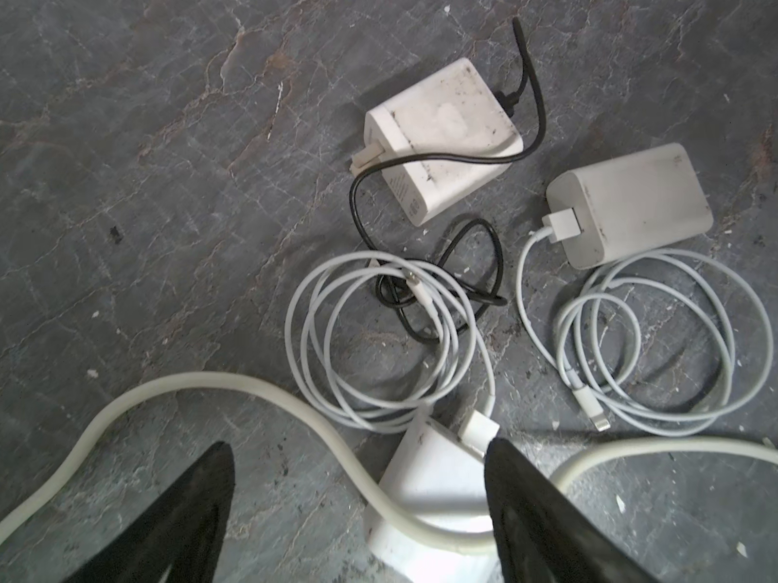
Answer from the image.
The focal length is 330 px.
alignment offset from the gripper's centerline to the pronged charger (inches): right: 5.1; up: 1.6
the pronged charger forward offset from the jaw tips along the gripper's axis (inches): 3.4
